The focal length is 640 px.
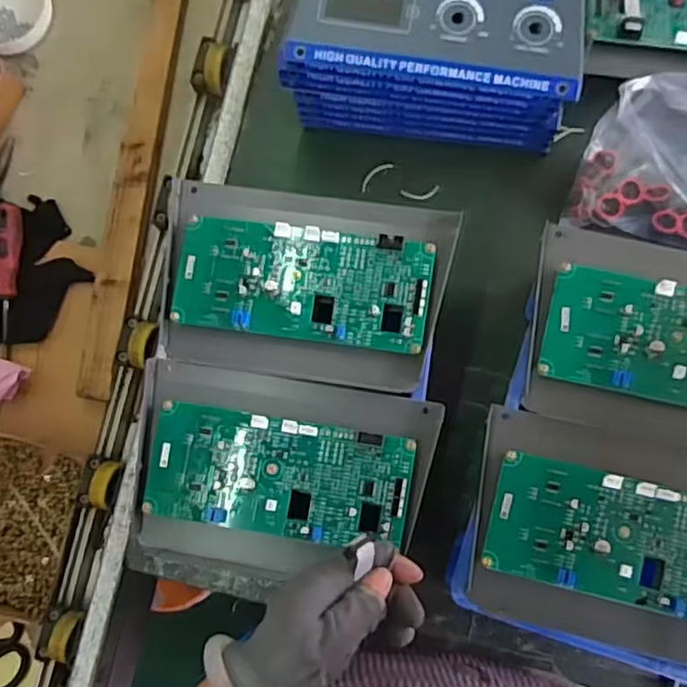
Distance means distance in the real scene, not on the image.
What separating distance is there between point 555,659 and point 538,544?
15.2 centimetres

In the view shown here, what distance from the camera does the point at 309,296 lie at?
500 mm

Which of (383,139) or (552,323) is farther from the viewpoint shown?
(383,139)

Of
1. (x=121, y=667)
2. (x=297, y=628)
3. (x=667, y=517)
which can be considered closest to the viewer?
(x=297, y=628)

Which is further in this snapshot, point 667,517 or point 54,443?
point 54,443

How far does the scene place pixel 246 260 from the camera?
507 millimetres

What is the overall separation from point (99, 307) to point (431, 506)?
15.73 inches

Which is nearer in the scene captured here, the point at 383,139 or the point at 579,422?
the point at 579,422

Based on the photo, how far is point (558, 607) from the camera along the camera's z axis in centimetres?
44.1

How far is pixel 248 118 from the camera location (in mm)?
652

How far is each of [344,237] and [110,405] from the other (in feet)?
1.049

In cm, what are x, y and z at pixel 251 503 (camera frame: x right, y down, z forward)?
(-6.9, 12.1, 46.7)

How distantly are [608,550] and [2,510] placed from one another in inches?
22.88

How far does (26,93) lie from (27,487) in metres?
0.452

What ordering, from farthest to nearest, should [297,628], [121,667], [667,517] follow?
[121,667], [667,517], [297,628]

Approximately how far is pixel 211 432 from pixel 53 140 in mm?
476

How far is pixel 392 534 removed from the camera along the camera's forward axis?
45.3cm

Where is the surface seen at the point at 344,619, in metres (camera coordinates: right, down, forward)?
(0.001, 0.155, 0.340)

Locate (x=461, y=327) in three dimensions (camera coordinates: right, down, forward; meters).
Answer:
(0.109, -0.012, 0.587)

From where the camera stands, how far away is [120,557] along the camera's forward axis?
0.566 metres

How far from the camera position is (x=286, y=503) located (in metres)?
0.464

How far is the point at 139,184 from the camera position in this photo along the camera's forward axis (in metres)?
0.707

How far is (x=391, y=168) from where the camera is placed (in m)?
0.628
